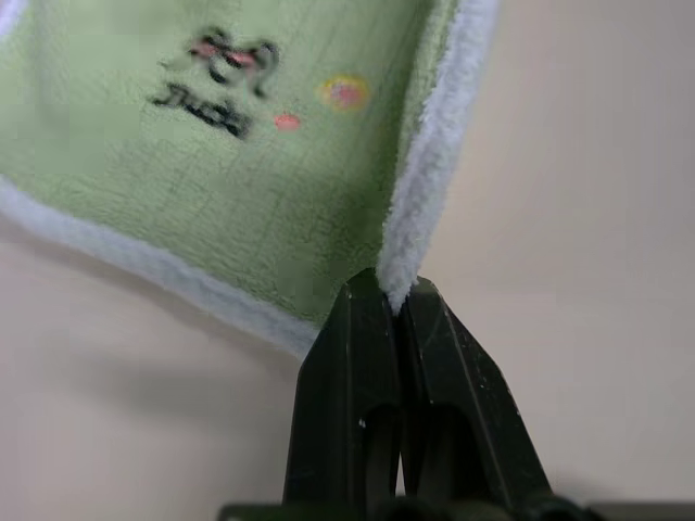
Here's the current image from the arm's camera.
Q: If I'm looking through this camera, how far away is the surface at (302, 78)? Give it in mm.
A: It's roughly 128 mm from the lens.
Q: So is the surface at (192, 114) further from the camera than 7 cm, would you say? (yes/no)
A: yes
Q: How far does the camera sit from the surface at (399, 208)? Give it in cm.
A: Its depth is about 8.6 cm.
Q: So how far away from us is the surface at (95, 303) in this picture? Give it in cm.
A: 12.3 cm, roughly.
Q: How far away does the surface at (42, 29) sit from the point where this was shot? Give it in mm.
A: I'd estimate 143 mm.
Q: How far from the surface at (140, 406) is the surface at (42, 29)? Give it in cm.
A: They're about 12.8 cm apart.
